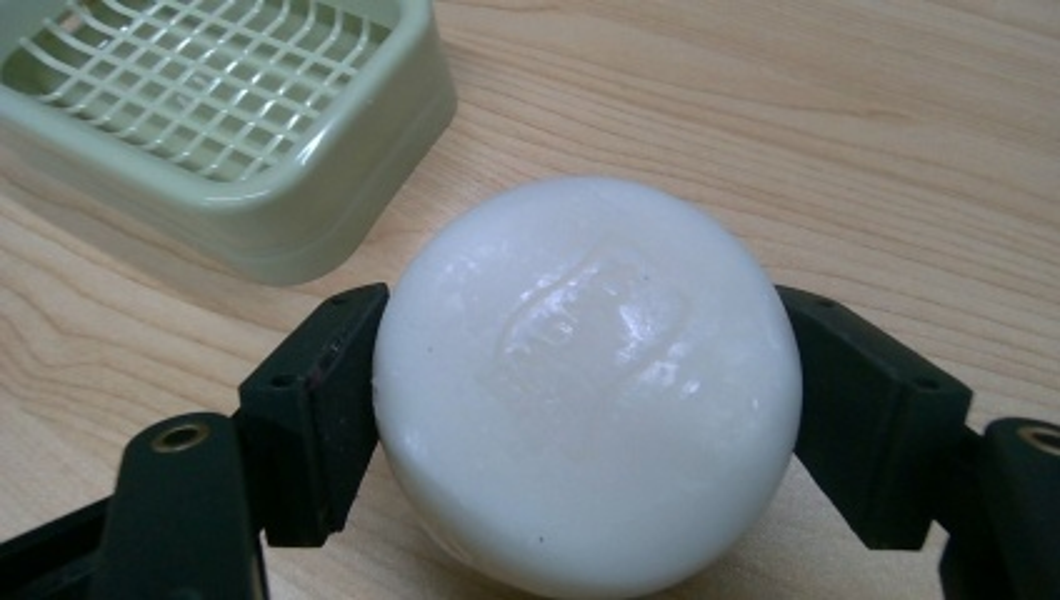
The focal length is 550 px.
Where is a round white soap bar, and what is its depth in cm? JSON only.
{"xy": [591, 381], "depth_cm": 7.1}
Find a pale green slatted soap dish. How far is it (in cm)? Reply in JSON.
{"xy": [243, 118], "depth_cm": 14.6}
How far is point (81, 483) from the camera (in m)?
0.12
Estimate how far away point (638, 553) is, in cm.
6.5
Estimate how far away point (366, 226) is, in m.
0.14
